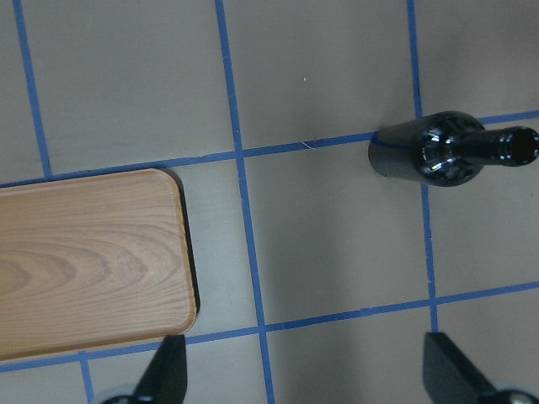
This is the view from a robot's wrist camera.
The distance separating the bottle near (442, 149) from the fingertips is 261 mm.
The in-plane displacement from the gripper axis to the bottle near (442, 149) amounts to 140 mm right and 84 mm up.
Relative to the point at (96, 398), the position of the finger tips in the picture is higher.
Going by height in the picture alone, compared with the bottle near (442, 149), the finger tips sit lower.
